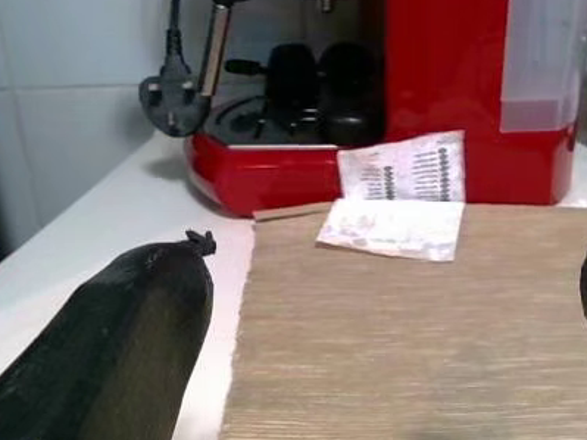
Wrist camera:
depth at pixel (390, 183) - 345 millimeters
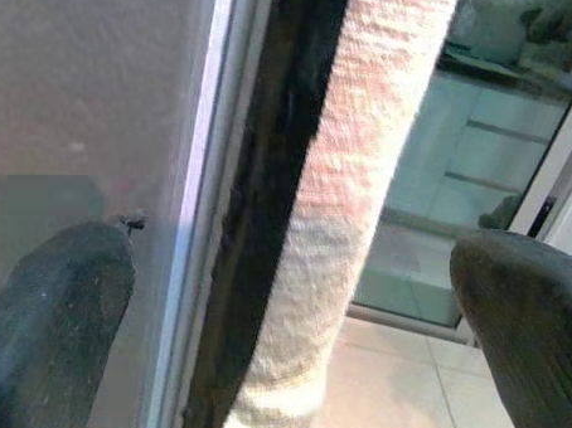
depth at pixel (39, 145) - 100 millimeters
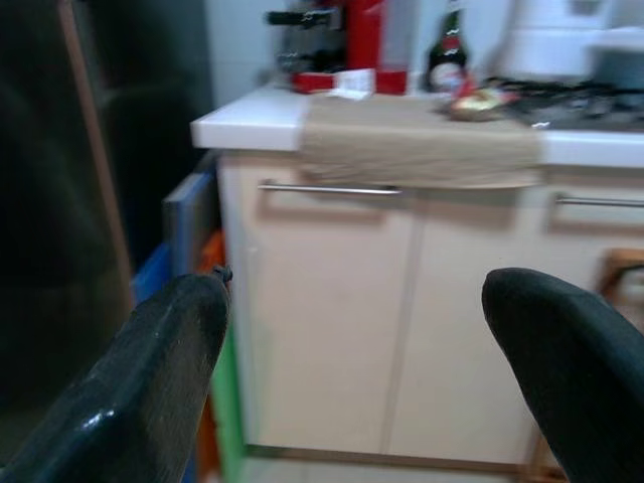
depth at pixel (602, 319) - 67 millimeters
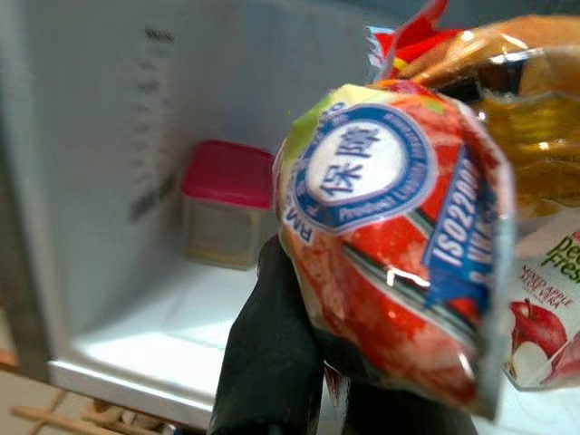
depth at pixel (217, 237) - 265 millimeters
